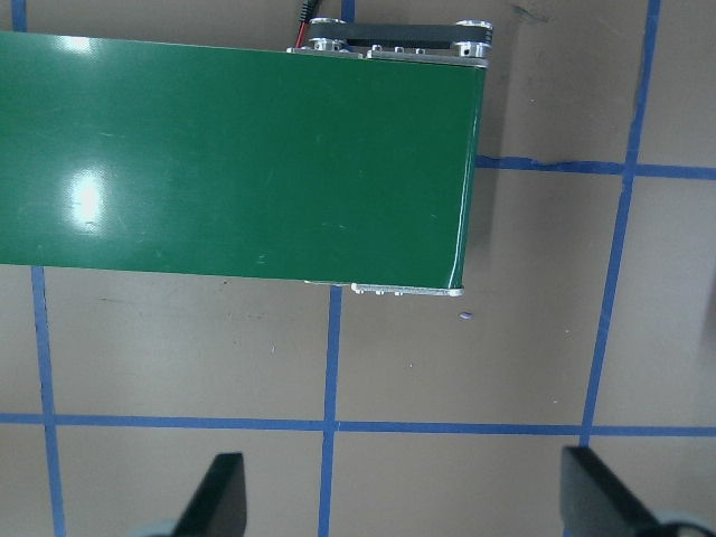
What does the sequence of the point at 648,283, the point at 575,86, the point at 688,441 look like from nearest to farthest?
the point at 575,86 → the point at 648,283 → the point at 688,441

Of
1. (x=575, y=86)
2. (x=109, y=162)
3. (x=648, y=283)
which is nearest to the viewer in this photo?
(x=109, y=162)

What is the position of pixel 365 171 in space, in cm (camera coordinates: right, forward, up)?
(0.2, 34.7, 6.5)

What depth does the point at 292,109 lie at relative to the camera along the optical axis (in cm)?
33.7

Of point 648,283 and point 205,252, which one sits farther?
point 648,283

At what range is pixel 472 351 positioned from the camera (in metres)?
0.457

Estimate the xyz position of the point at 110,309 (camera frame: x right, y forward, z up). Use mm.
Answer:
(-210, 431, -35)

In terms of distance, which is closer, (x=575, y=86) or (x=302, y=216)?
(x=302, y=216)

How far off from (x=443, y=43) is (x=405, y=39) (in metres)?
0.025

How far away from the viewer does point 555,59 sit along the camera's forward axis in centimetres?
40.6

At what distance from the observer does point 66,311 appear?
429 millimetres

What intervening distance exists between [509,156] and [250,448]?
0.339 meters

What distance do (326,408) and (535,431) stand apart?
0.640 feet

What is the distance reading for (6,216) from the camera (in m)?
0.341

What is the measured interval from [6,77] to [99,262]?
0.128m

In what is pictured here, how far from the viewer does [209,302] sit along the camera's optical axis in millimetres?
434

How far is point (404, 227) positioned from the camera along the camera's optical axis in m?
0.356

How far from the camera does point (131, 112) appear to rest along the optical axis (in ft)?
1.093

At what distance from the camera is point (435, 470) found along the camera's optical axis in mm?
482

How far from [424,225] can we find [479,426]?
221 mm

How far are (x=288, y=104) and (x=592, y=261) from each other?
287 mm

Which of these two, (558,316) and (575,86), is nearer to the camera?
(575,86)

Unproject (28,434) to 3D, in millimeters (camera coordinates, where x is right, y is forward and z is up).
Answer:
(-294, 452, -147)
